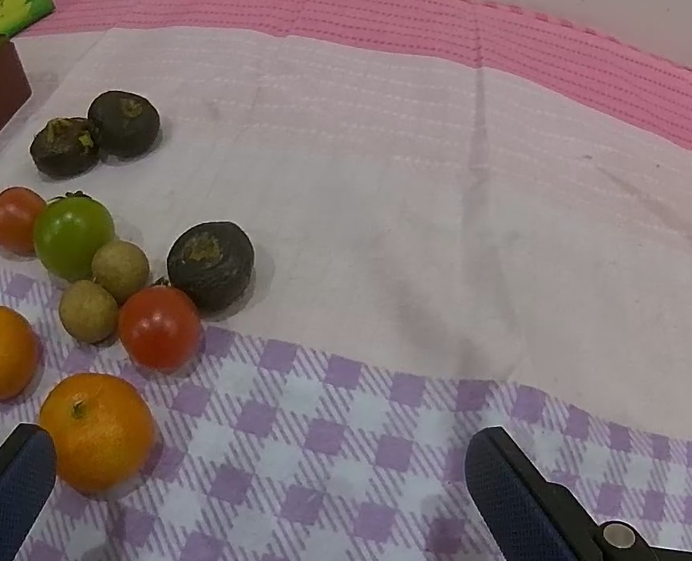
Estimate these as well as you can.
- Determine whether the spot at (x=124, y=143) is positioned farther from the camera than the spot at (x=198, y=32).
- No
- depth check: the spot at (x=73, y=505) vs the spot at (x=452, y=276), which is farther
- The spot at (x=452, y=276)
- Nearer to camera: the spot at (x=371, y=406), or the spot at (x=65, y=31)?
- The spot at (x=371, y=406)
- Estimate how far the spot at (x=371, y=406) lies from the spot at (x=124, y=143) in the physical scene. Give it in inches.
- Approx. 7.2 inches
- What is the depth value of the spot at (x=565, y=408), in inches?
- Approx. 6.9 inches
- Tell me how far it is between the spot at (x=73, y=505) and the spot at (x=565, y=408). Give it in inches.
- Approx. 7.4 inches
